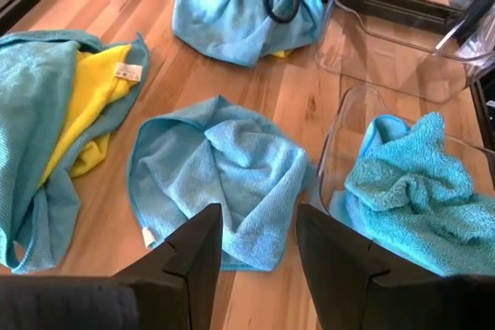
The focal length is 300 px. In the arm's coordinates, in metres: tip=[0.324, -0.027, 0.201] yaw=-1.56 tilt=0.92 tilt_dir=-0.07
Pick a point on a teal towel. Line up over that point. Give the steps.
Teal towel: pixel (450, 228)
Going straight down, the gripper lands at: (222, 303)
Error right in the picture ≈ 0.211 m
Error up in the picture ≈ 0.059 m
Picture right, in the arm's axes = (cos(yaw), sin(yaw)) = (cos(-1.56), sin(-1.56)) = (0.011, -1.000)
Picture up, in the arm's axes = (-sin(yaw), cos(yaw)) = (1.000, 0.011)
Move = error right × picture right + error up × picture up = 0.211 × (0.011, -1.000) + 0.059 × (1.000, 0.011) = (0.061, -0.210) m
New position = tip + move = (0.324, -0.027) + (0.061, -0.210) = (0.385, -0.237) m
Length of the move = √(0.061² + (-0.210)²) = 0.219 m
Lined up already (within 0.02 m)? 0.219 ≥ 0.02, so no
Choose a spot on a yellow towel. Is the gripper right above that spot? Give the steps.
Yellow towel: pixel (98, 87)
Going straight down, the gripper lands at: (222, 303)
Error right in the picture ≈ -0.160 m
Error up in the picture ≈ 0.227 m
Picture right, in the arm's axes = (cos(yaw), sin(yaw)) = (cos(-1.56), sin(-1.56)) = (0.011, -1.000)
Picture up, in the arm's axes = (-sin(yaw), cos(yaw)) = (1.000, 0.011)
Move = error right × picture right + error up × picture up = -0.160 × (0.011, -1.000) + 0.227 × (1.000, 0.011) = (0.225, 0.162) m
New position = tip + move = (0.324, -0.027) + (0.225, 0.162) = (0.549, 0.135) m
Length of the move = √(0.225² + 0.162²) = 0.277 m
Lined up (within 0.02 m)? 0.277 ≥ 0.02, so no
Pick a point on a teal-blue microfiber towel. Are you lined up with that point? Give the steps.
Teal-blue microfiber towel: pixel (228, 27)
Going straight down, the gripper lands at: (222, 303)
Error right in the picture ≈ -0.005 m (as if seen from straight overhead; perspective puts the point's pixel right of the landing spot)
Error up in the picture ≈ 0.393 m
Picture right, in the arm's axes = (cos(yaw), sin(yaw)) = (cos(-1.56), sin(-1.56)) = (0.011, -1.000)
Picture up, in the arm's axes = (-sin(yaw), cos(yaw)) = (1.000, 0.011)
Move = error right × picture right + error up × picture up = -0.005 × (0.011, -1.000) + 0.393 × (1.000, 0.011) = (0.393, 0.009) m
New position = tip + move = (0.324, -0.027) + (0.393, 0.009) = (0.717, -0.018) m
Length of the move = √(0.393² + 0.009²) = 0.393 m
Lined up (within 0.02 m)? 0.393 ≥ 0.02, so no
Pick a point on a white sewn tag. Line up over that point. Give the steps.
White sewn tag: pixel (128, 71)
Going straight down, the gripper lands at: (222, 303)
Error right in the picture ≈ -0.130 m
Error up in the picture ≈ 0.259 m
Picture right, in the arm's axes = (cos(yaw), sin(yaw)) = (cos(-1.56), sin(-1.56)) = (0.011, -1.000)
Picture up, in the arm's axes = (-sin(yaw), cos(yaw)) = (1.000, 0.011)
Move = error right × picture right + error up × picture up = -0.130 × (0.011, -1.000) + 0.259 × (1.000, 0.011) = (0.258, 0.133) m
New position = tip + move = (0.324, -0.027) + (0.258, 0.133) = (0.582, 0.106) m
Length of the move = √(0.258² + 0.133²) = 0.290 m
Lined up already (within 0.02 m)? 0.290 ≥ 0.02, so no
